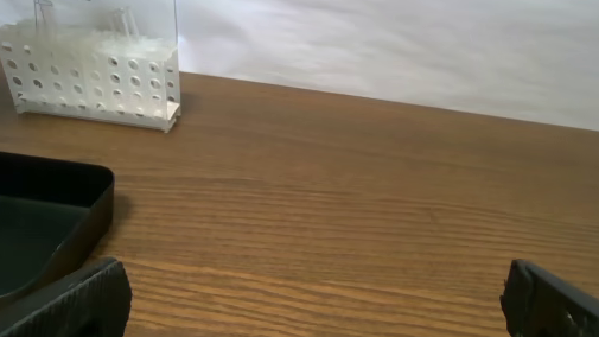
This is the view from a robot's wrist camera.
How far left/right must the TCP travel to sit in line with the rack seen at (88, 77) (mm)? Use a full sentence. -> Lining my fingers up with the rack seen at (88, 77) takes a sideways move of 274 millimeters left.
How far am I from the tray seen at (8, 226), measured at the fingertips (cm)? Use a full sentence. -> The separation between the fingertips and the tray seen at (8, 226) measures 32.3 centimeters.
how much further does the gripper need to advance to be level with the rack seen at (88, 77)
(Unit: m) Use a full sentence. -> In the pointing direction, the distance still to close between the jaws and the rack seen at (88, 77) is 0.323 meters.
